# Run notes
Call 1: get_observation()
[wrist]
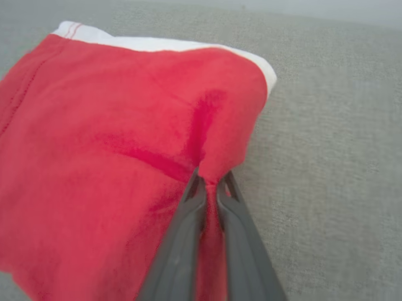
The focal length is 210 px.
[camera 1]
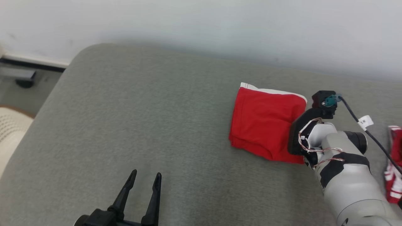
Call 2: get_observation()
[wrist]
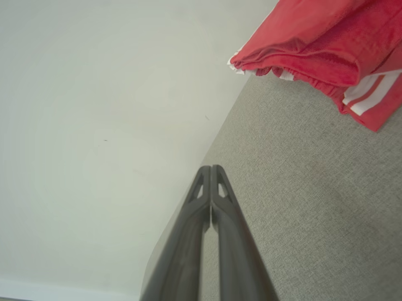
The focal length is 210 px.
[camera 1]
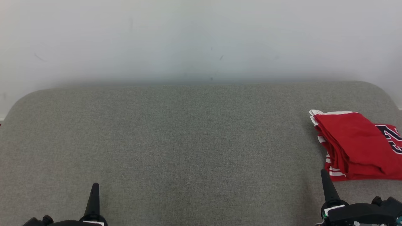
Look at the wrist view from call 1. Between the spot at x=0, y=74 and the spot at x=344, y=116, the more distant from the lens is the spot at x=0, y=74.
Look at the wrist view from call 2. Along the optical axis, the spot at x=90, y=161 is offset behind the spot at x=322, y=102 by 443 mm.
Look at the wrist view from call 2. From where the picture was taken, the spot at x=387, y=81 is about 133 mm away.
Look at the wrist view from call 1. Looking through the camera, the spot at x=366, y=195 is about 117 mm away.
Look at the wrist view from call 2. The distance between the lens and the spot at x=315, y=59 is 152 mm.
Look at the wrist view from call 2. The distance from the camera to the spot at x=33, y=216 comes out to 722 mm.
